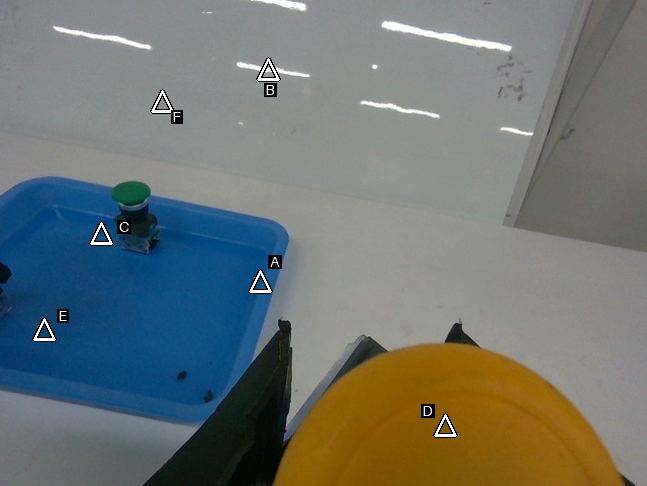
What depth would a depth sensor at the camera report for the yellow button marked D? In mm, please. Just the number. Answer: 64
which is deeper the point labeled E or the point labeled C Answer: point labeled C
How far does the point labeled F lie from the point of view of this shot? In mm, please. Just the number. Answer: 601
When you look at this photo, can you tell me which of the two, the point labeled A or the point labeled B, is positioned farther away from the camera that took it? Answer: point labeled B
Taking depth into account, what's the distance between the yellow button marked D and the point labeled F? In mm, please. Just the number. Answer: 653
